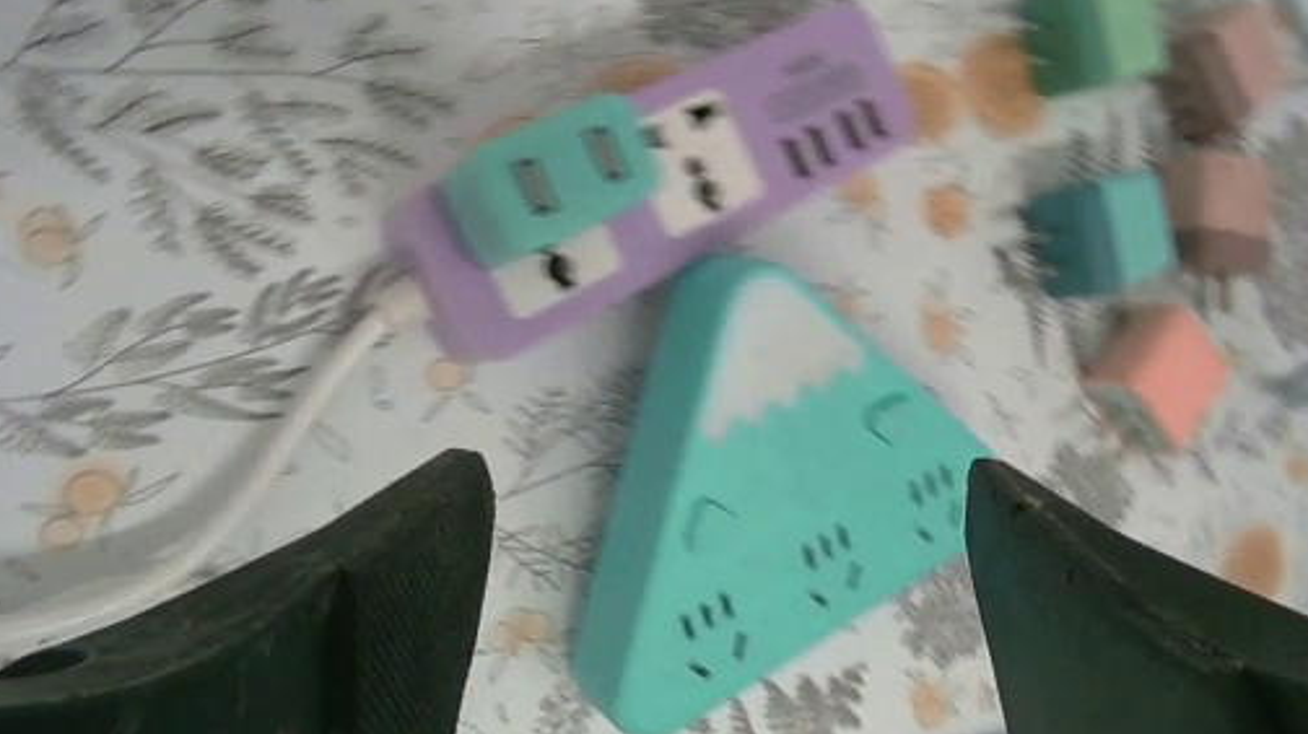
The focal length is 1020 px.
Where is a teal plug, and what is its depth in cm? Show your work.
Location: (574, 169)
Opposite edges: (458, 227), (641, 135)
Span in pixels = √((641 − 458)² + (227 − 135)²) = 205 px
Actual span ≈ 4.7 cm
Distance from the camera = focal length × actual span / span in pixels = 1020 × 4.7 / 205 = 23.4 cm
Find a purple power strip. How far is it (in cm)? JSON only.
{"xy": [753, 130], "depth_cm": 29.6}
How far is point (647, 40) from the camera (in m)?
0.315
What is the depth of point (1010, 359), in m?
0.377
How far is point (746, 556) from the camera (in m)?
0.284
